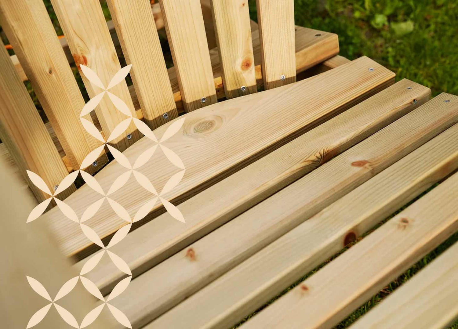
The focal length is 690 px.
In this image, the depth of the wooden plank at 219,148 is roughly 93.6 centimeters.
